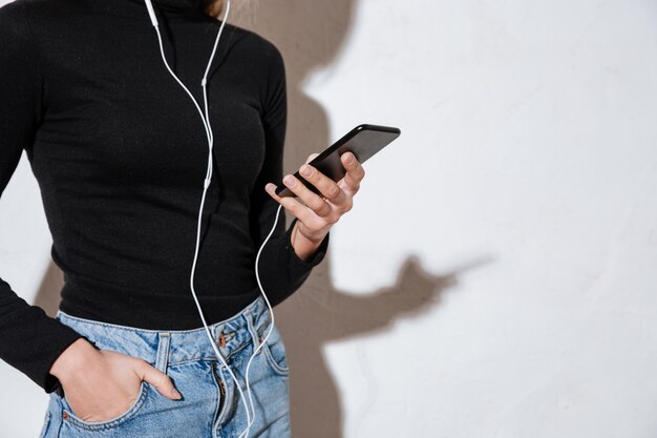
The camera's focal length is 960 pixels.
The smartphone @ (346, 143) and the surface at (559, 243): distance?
0.70m
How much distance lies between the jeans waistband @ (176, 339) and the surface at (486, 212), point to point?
0.74m
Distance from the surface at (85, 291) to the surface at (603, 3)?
0.99m
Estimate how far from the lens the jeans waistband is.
1.18m
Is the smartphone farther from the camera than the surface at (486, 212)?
no
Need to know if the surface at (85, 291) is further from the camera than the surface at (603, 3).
no
